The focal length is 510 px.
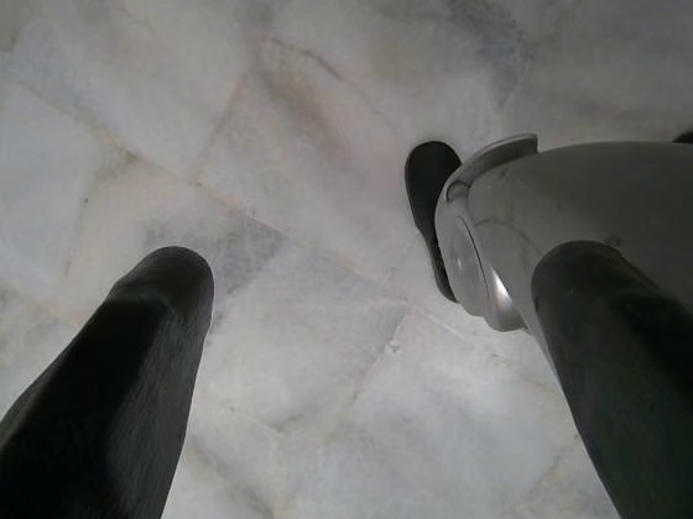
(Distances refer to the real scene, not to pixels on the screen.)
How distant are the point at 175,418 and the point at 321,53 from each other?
538mm

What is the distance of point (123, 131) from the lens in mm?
589

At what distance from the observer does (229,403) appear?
2.131ft

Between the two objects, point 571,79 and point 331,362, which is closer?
point 571,79

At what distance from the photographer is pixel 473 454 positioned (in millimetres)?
635

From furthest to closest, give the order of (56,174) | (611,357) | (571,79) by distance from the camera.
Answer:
(56,174) → (571,79) → (611,357)

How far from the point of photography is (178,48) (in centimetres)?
56.4

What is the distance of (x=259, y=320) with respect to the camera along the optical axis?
24.57 inches

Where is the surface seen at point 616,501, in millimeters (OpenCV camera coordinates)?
(41, 37, 78)

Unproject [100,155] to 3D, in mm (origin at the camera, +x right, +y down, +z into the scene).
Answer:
(-299, -127, 598)

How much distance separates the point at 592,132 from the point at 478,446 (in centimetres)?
39.8

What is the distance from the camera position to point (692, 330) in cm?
6.8

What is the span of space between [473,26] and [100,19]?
423 millimetres

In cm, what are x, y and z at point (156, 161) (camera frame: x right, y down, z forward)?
(-22.9, -11.8, 59.4)

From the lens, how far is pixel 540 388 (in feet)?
2.00

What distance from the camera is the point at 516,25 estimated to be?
53.3 centimetres

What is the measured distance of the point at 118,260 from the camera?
0.62m

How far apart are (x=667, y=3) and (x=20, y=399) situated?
65.9 cm

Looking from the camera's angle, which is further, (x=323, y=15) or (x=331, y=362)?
(x=331, y=362)

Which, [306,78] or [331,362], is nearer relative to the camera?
[306,78]

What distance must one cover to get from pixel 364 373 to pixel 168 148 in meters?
0.36

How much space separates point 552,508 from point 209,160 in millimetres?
607

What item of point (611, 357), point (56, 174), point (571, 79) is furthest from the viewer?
point (56, 174)
